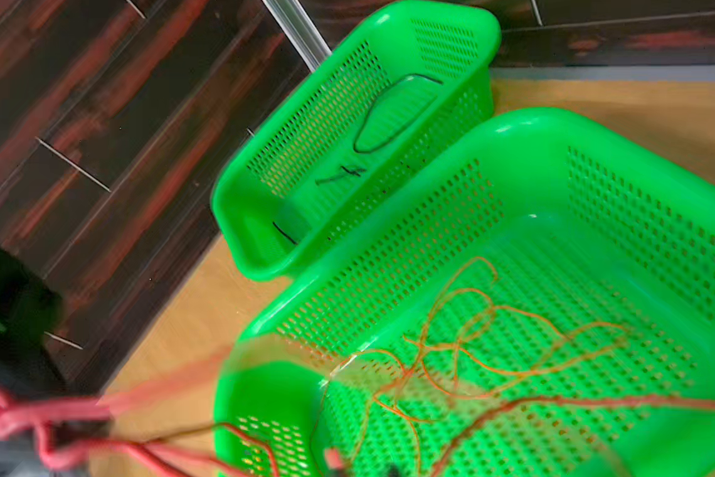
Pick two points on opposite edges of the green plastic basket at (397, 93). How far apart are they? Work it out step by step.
True span ≈ 37.6 cm
Opposite edges: (225, 235), (491, 15)
Span in pixels = sqrt((491 - 225)^2 + (235 - 15)^2) = 345 px
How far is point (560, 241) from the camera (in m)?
0.369
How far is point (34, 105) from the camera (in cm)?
58.9
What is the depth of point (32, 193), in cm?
61.4
